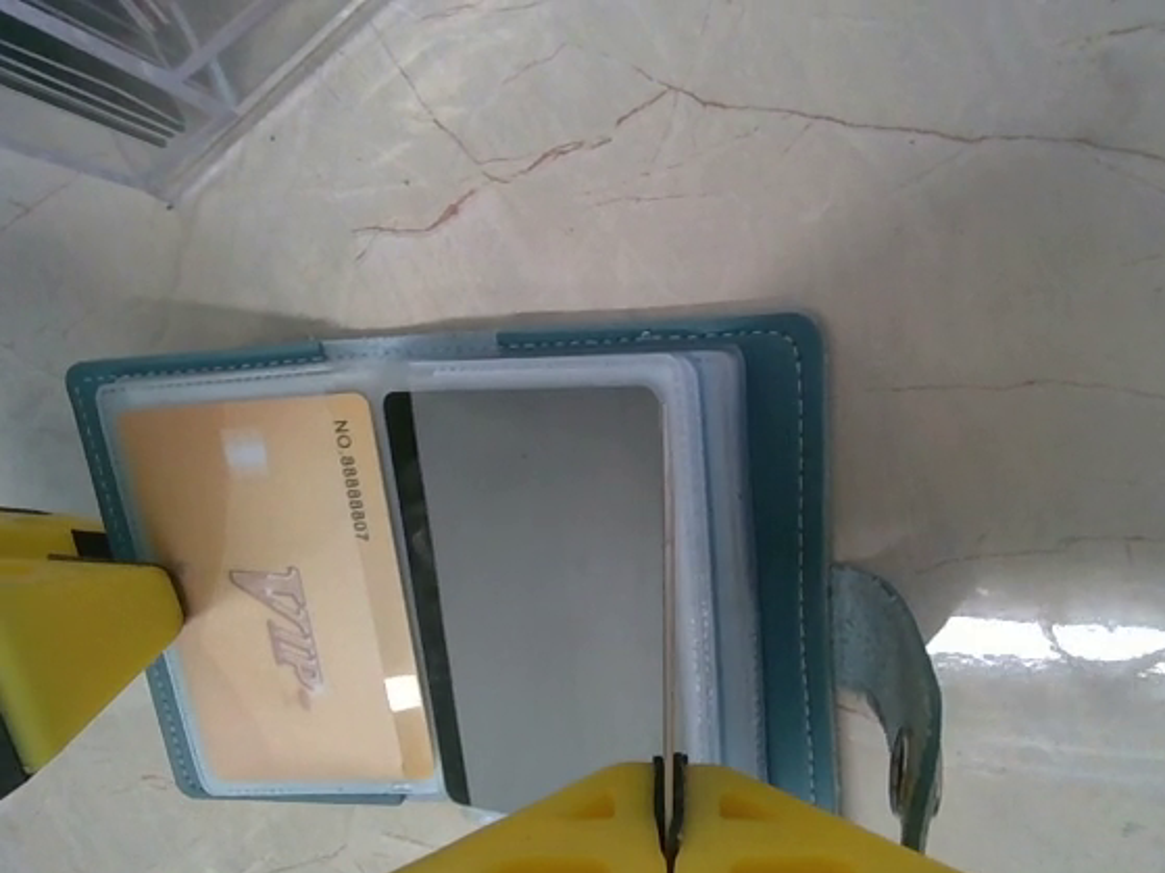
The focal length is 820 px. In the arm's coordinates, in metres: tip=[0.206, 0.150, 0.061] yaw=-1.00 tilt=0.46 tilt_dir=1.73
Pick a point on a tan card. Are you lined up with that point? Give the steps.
Tan card: pixel (257, 494)
Going straight down, the gripper lands at: (786, 643)
Error right in the picture ≈ -0.106 m
Error up in the picture ≈ 0.017 m
Picture right, in the arm's axes = (cos(yaw), sin(yaw)) = (cos(-1.00), sin(-1.00)) = (0.540, -0.841)
Picture up, in the arm's axes = (-sin(yaw), cos(yaw)) = (0.841, 0.540)
Move = error right × picture right + error up × picture up = -0.106 × (0.540, -0.841) + 0.017 × (0.841, 0.540) = (-0.043, 0.098) m
Goal = tip + move = (0.206, 0.150) + (-0.043, 0.098) = (0.163, 0.248) m
Length of the move = √((-0.043)² + 0.098²) = 0.107 m
Lined up (within 0.02 m)? 0.107 ≥ 0.02, so no
